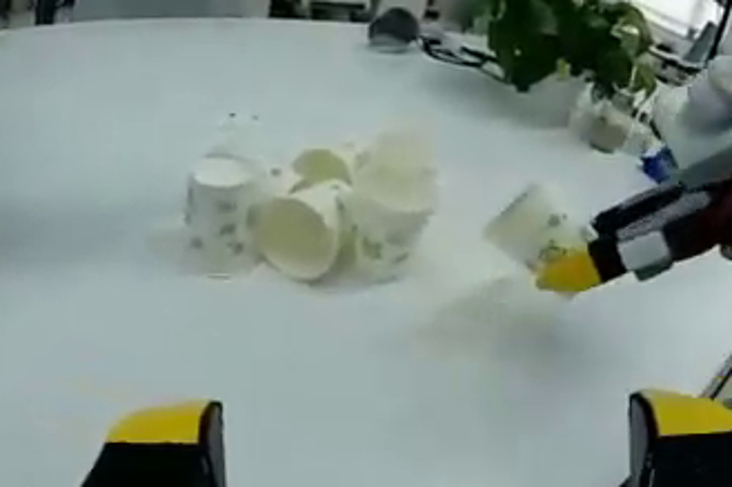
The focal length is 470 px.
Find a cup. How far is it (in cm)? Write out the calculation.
Location: (532, 230)
Edges: (512, 259), (564, 207)
Size in pixels = √((564 − 512)² + (259 − 207)²) = 74 px
Real size ≈ 5.5 cm
Distance from the camera = focal length × real size / size in pixels = 470 × 5.5 / 74 = 34.9 cm
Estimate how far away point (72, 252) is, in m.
0.333
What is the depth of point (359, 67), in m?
0.939
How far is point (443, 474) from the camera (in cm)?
26.9
